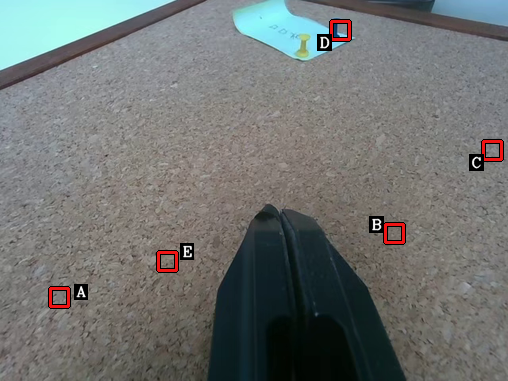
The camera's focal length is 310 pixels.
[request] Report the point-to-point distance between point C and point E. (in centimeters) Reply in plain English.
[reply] Around 14.0 cm, point to point.
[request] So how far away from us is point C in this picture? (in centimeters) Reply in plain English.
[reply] I'd estimate 13.2 cm.
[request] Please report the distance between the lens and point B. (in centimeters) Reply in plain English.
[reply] Around 10.6 cm.
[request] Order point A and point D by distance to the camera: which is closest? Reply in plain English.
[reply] That would be point A.
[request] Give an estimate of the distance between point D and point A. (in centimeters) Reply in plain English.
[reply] 22.4 cm or so.
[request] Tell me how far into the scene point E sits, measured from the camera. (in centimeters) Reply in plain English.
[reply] Its depth is about 9.9 cm.
